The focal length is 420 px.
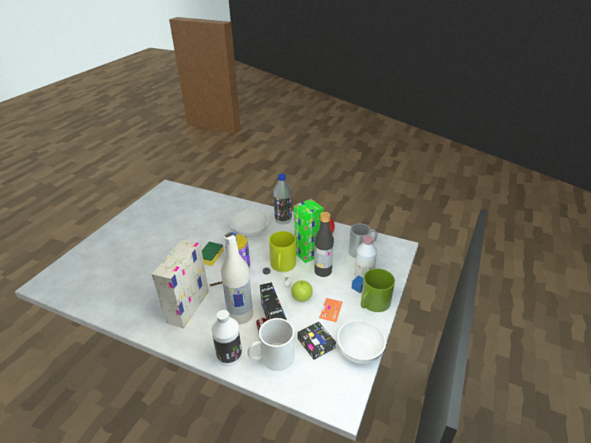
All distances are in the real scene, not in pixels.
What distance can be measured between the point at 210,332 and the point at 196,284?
146mm

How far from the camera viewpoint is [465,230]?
275.5cm

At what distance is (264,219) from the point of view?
1593mm

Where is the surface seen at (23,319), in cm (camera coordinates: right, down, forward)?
(-142.0, 51.1, 218.5)

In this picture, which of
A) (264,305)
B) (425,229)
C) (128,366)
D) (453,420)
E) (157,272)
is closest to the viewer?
(453,420)

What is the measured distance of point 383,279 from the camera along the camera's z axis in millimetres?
1288

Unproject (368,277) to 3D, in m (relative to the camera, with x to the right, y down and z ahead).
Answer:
(0.222, 0.170, 1.280)

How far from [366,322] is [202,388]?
40.69 inches

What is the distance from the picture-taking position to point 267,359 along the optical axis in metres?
1.084

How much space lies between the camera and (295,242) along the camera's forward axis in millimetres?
1361

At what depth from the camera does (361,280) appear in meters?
1.316

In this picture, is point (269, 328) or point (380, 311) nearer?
point (269, 328)

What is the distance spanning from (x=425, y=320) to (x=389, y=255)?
865 mm

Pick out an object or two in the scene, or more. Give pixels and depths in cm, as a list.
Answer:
- sponge (211, 252): 143.7 cm
- bowl (361, 341): 116.6 cm
- mug (282, 255): 135.7 cm
- box (306, 228): 134.7 cm

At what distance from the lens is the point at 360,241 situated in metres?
1.405

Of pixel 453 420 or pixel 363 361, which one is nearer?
pixel 453 420

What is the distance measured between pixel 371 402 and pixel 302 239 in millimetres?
881

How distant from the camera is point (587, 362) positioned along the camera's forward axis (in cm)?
194.9
